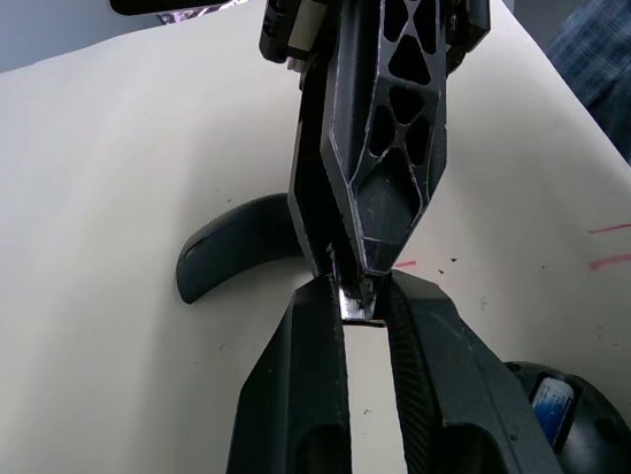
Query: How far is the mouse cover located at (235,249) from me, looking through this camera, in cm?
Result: About 25.1 cm.
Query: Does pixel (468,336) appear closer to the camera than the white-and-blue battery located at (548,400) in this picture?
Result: yes
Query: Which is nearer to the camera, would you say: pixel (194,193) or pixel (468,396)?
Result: Pixel (468,396) is nearer the lens.
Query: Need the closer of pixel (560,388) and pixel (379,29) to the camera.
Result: That's pixel (379,29).
